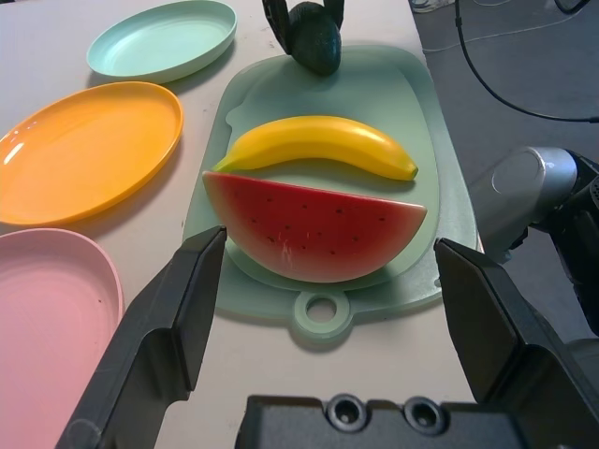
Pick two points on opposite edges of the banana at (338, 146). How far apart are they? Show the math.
True size: about 13.7 cm
Opposite edges: (236, 142), (404, 150)
Size in pixels = sqrt((404 - 236)^2 + (150 - 142)^2) = 168 px
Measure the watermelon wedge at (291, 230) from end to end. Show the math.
True size: about 11.2 cm
Opposite edges: (220, 219), (402, 249)
Size in pixels = sqrt((402 - 220)^2 + (249 - 219)^2) = 184 px
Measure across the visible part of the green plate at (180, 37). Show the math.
True size: about 19.6 cm
Opposite edges: (91, 68), (236, 19)
Size in pixels = sqrt((236 - 91)^2 + (68 - 19)^2) = 153 px
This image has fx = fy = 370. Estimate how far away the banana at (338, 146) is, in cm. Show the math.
Distance = focal length * true size / size in pixels = 370 * 13.7 / 168 = 30.2 cm
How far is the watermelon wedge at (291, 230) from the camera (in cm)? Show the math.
Distance = focal length * true size / size in pixels = 370 * 11.2 / 184 = 22.5 cm
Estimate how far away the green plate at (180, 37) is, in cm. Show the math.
Distance = focal length * true size / size in pixels = 370 * 19.6 / 153 = 47.4 cm
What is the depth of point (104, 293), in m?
0.27
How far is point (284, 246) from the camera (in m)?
0.23
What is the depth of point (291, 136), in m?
0.31
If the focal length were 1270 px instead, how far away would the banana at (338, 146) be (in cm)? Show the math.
Distance = focal length * true size / size in pixels = 1270 * 13.7 / 168 = 103.6 cm
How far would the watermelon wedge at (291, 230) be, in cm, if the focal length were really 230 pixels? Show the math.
Distance = focal length * true size / size in pixels = 230 * 11.2 / 184 = 14.0 cm
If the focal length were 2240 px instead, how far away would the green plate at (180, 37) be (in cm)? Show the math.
Distance = focal length * true size / size in pixels = 2240 * 19.6 / 153 = 287.0 cm
